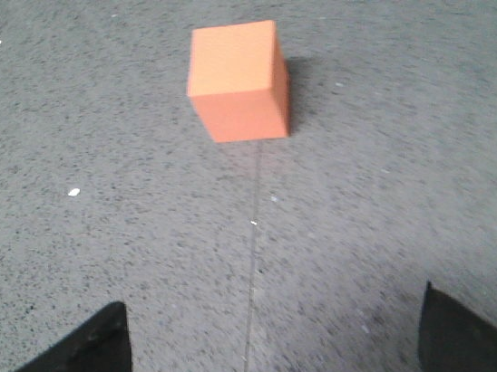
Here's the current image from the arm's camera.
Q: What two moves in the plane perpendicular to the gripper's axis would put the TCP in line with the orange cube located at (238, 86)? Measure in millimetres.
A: Move 24 mm left and 41 mm up.
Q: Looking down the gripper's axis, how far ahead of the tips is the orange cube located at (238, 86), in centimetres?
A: Approx. 21.4 cm.
